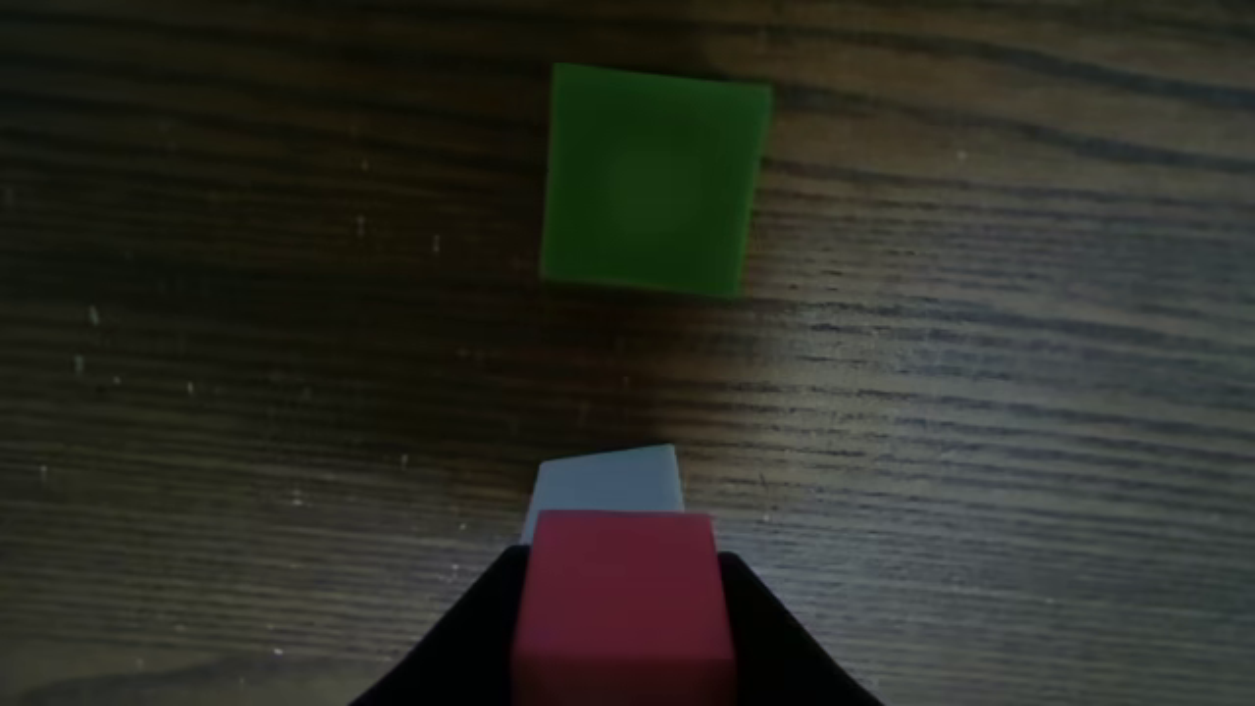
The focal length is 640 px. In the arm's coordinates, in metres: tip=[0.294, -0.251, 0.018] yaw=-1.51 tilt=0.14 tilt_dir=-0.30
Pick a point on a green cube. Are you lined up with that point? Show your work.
Green cube: pixel (655, 136)
Spot straight below the gripper: (616, 525)
Error right in the picture ≈ 0.005 m
Error up in the picture ≈ 0.065 m
Picture right, in the arm's axes = (cos(yaw), sin(yaw)) = (cos(-1.51), sin(-1.51)) = (0.061, -0.998)
Picture up, in the arm's axes = (-sin(yaw), cos(yaw)) = (0.998, 0.061)
Move = error right * picture right + error up * picture up = 0.005 * (0.061, -0.998) + 0.065 * (0.998, 0.061) = (0.065, -0.001) m
Target = tip + move = (0.294, -0.251) + (0.065, -0.001) = (0.359, -0.252) m
Length of the move = sqrt(0.065^2 + (-0.001)^2) = 0.065 m
Lined up (within 0.02 m)? 0.065 >= 0.02, so no
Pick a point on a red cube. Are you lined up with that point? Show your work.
Red cube: pixel (620, 630)
Spot straight below the gripper: (616, 525)
Error right in the picture ≈ 0.001 m
Error up in the picture ≈ 0.012 m (as if seen from straight overhead; perspective puts the point's pixel below the landing spot)
Picture right, in the arm's axes = (cos(yaw), sin(yaw)) = (cos(-1.51), sin(-1.51)) = (0.061, -0.998)
Picture up, in the arm's axes = (-sin(yaw), cos(yaw)) = (0.998, 0.061)
Move = error right * picture right + error up * picture up = 0.001 * (0.061, -0.998) + 0.012 * (0.998, 0.061) = (0.012, 0.000) m
Target = tip + move = (0.294, -0.251) + (0.012, 0.000) = (0.306, -0.251) m
Length of the move = sqrt(0.012^2 + 0.000^2) = 0.012 m
Lined up (within 0.02 m)? 0.012 < 0.02, so yes
